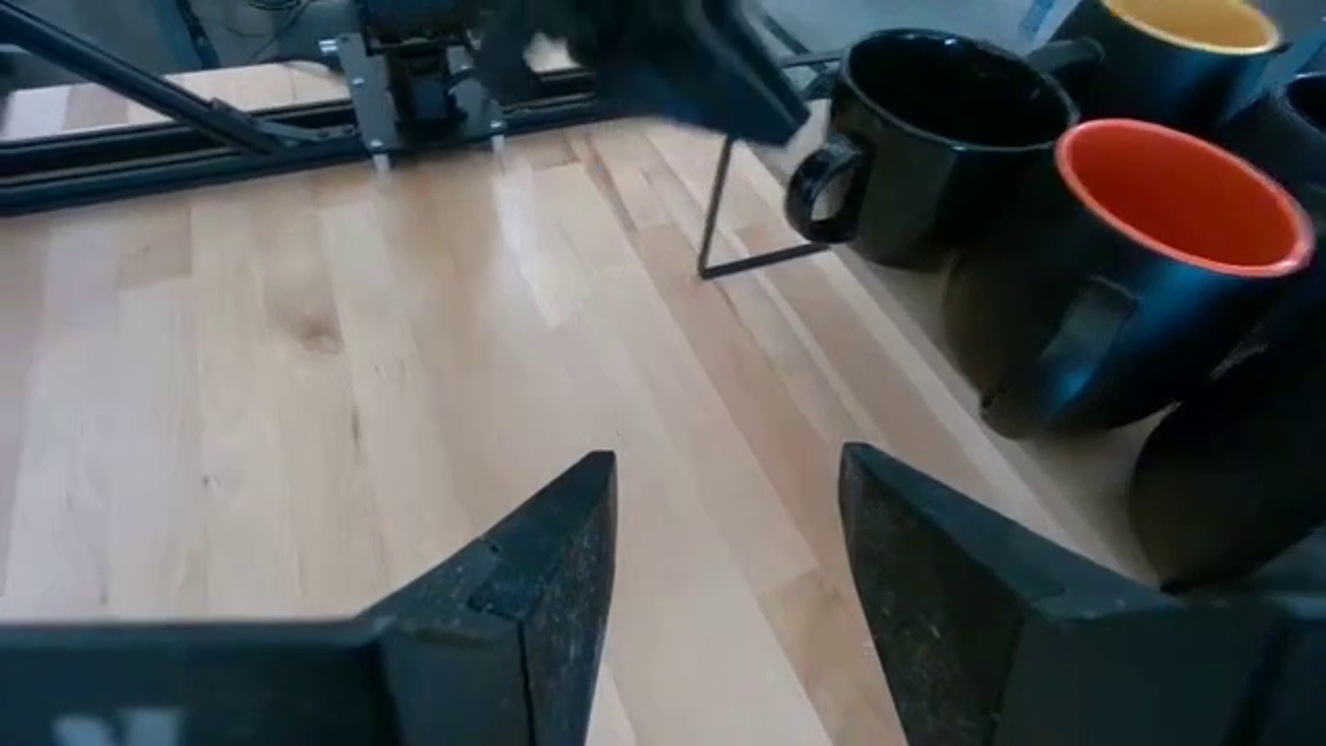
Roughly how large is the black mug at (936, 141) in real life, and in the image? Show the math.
Actual size ≈ 12.0 cm
Endpoints: (884, 263), (980, 42)
Size in pixels = sqrt((980 - 884)^2 + (263 - 42)^2) = 241 px
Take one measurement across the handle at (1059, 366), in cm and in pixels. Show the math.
Actual size ≈ 7.1 cm
Endpoints: (1001, 432), (1126, 293)
Size in pixels = sqrt((1126 - 1001)^2 + (432 - 293)^2) = 187 px
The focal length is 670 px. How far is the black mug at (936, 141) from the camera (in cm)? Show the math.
Distance = focal length * actual size / size in pixels = 670 * 12.0 / 241 = 33.4 cm
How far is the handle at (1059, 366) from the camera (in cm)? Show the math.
Distance = focal length * actual size / size in pixels = 670 * 7.1 / 187 = 25.4 cm
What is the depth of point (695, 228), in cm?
58.9
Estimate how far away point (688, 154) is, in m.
0.66
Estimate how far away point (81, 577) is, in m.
0.36
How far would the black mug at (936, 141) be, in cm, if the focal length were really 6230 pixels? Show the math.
Distance = focal length * actual size / size in pixels = 6230 * 12.0 / 241 = 310.2 cm
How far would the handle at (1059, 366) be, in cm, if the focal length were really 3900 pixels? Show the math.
Distance = focal length * actual size / size in pixels = 3900 * 7.1 / 187 = 148.1 cm
